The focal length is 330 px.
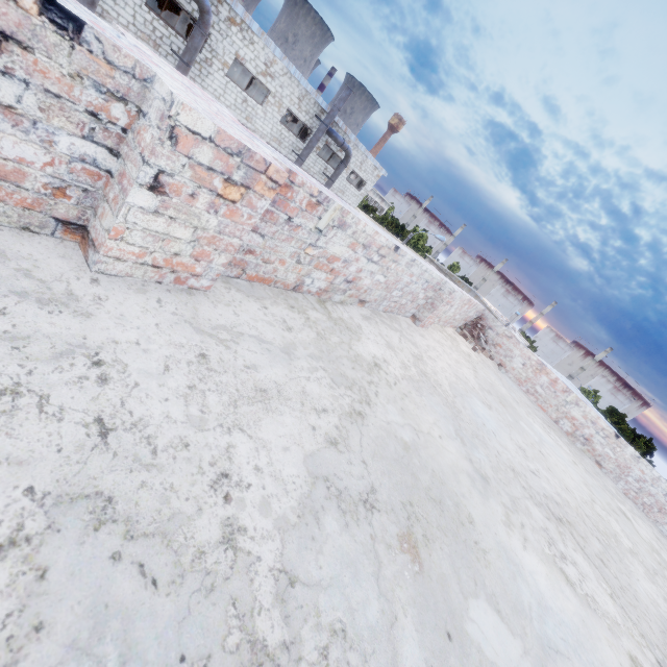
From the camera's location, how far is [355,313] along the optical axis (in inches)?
142

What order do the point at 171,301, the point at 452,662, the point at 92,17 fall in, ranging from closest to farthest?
the point at 92,17, the point at 452,662, the point at 171,301

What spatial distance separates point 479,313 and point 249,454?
8475 millimetres

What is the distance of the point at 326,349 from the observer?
2.46 meters

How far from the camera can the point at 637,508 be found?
7.09 meters

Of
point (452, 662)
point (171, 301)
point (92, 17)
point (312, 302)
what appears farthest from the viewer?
point (312, 302)

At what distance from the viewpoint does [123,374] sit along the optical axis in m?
1.19

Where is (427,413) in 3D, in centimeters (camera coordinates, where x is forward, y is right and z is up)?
(290, 82, -69)

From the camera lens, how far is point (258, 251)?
2.23m

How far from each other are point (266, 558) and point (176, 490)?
1.17 ft

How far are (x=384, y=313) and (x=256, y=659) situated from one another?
3859 mm

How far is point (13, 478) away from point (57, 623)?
336 mm

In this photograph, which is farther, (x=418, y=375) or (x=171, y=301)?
(x=418, y=375)

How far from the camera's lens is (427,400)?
3.13 metres

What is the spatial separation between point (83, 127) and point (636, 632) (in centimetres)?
460

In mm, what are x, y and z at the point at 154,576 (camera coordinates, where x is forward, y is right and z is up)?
(837, -449, -611)

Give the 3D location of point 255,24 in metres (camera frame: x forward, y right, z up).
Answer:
(17.50, -4.07, 16.21)

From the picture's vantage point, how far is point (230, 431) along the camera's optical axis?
1.32 m

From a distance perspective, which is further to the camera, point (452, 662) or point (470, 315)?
point (470, 315)

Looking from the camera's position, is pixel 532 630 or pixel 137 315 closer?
pixel 137 315

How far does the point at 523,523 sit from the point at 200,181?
124 inches

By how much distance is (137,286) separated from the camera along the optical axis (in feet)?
5.15

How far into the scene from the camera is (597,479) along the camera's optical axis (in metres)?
6.30
